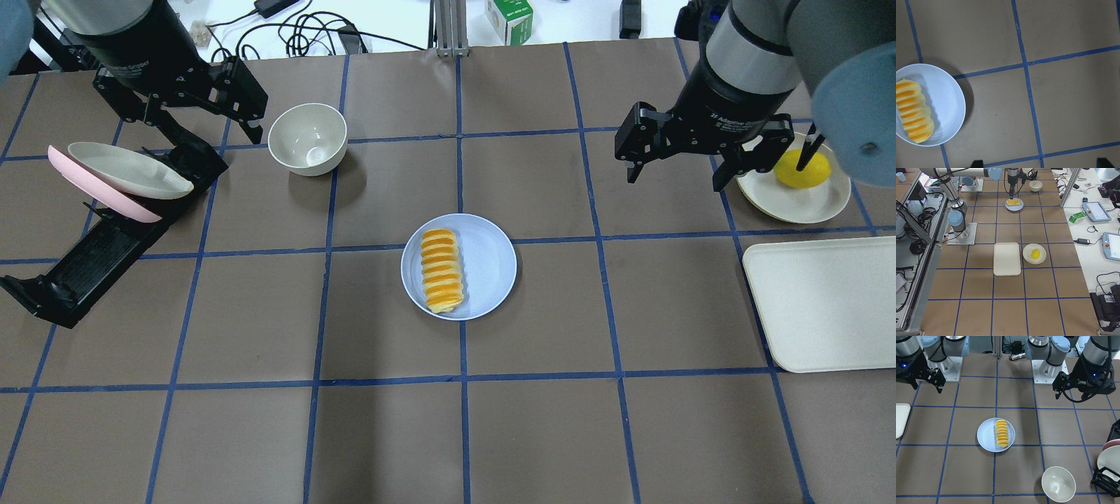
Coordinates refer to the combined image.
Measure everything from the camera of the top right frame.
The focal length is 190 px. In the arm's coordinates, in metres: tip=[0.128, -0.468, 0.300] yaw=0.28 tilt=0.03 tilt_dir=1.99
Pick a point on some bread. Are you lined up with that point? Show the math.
Bread: at (912, 110)
Where the gripper would land: (1030, 109)
Offset right in the picture ≈ -0.269 m
Offset up in the picture ≈ 0.011 m
Picture right, in the arm's axes = (cos(yaw), sin(yaw)) = (cos(0.28), sin(0.28)) = (0.961, 0.276)
Picture up, in the arm's axes = (-sin(yaw), cos(yaw)) = (-0.276, 0.961)
Move = offset right × picture right + offset up × picture up = -0.269 × (0.961, 0.276) + 0.011 × (-0.276, 0.961) = (-0.262, -0.064) m
Goal = tip + move = (0.128, -0.468) + (-0.262, -0.064) = (-0.134, -0.532) m
Distance to move = √((-0.262)² + (-0.064)²) = 0.270 m
Lined up (within 0.02 m)? 0.270 ≥ 0.02, so no
